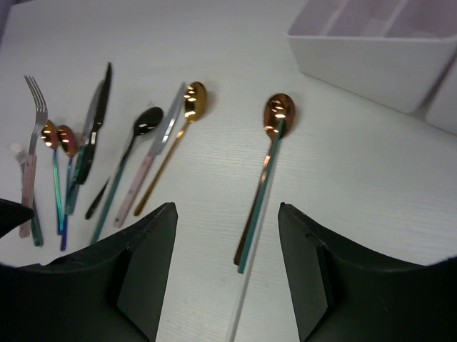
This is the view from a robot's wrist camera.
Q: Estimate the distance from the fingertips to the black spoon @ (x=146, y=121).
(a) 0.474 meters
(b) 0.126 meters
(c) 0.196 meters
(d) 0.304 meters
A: d
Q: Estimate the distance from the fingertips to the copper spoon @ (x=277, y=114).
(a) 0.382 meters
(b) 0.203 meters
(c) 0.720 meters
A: b
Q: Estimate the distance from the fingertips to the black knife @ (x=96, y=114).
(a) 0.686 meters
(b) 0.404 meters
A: b
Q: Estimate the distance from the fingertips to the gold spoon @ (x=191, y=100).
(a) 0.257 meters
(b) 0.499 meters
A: a
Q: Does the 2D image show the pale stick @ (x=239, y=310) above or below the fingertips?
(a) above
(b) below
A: b
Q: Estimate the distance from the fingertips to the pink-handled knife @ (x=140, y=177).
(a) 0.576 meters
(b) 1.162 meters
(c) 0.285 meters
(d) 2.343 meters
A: c
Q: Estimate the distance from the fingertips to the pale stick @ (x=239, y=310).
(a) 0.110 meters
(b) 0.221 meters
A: b
